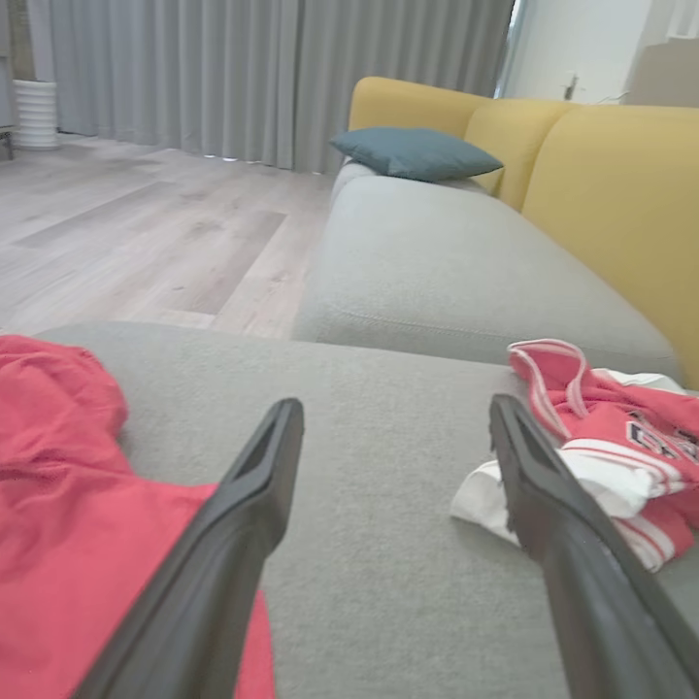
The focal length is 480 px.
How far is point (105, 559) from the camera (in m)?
0.20
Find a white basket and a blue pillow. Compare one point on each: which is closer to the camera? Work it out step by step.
White basket: at (37, 93), depth ≈ 251.5 cm
Blue pillow: at (413, 153), depth ≈ 157.6 cm
Depths: 157.6 < 251.5
Closer: blue pillow
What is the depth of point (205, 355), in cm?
39.3
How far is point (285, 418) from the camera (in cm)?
9.5
